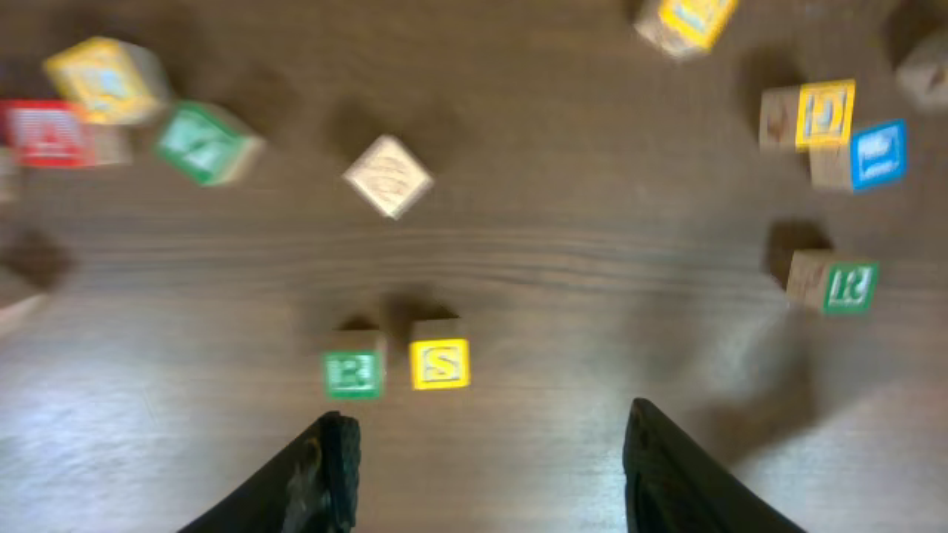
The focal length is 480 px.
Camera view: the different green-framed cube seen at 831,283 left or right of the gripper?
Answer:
right
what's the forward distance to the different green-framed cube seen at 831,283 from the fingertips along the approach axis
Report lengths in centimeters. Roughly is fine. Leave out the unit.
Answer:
18
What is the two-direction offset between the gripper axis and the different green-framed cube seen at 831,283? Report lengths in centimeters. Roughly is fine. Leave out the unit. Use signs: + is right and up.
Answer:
(21, -6)
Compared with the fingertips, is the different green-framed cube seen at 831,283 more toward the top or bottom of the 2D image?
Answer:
top
